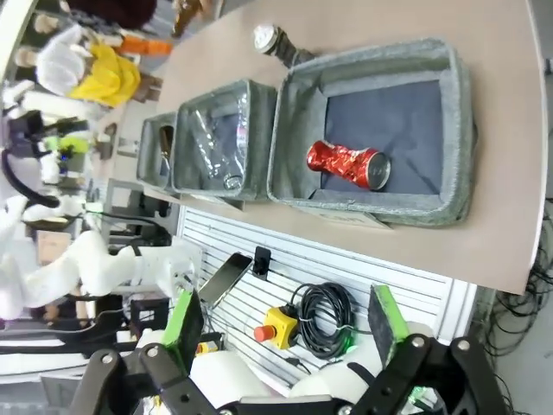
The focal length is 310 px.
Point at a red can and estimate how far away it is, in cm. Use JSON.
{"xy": [365, 168], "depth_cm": 39.2}
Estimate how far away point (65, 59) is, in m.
1.709
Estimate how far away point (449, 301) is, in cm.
46.6
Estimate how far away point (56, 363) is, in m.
2.589
